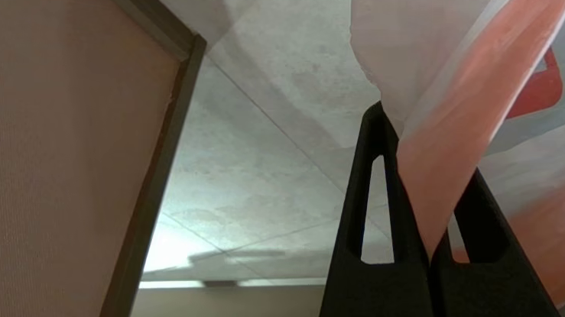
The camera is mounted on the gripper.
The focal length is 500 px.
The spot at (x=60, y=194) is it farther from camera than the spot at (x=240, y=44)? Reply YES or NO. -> NO
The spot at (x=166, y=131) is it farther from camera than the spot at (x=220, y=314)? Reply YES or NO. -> NO
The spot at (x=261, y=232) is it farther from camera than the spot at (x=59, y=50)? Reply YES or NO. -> YES
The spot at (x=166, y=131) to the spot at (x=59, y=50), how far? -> 10.2 cm
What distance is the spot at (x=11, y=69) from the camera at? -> 34.6 cm
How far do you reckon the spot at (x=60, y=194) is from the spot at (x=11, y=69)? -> 8.6 cm
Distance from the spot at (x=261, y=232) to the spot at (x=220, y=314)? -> 28.6 cm
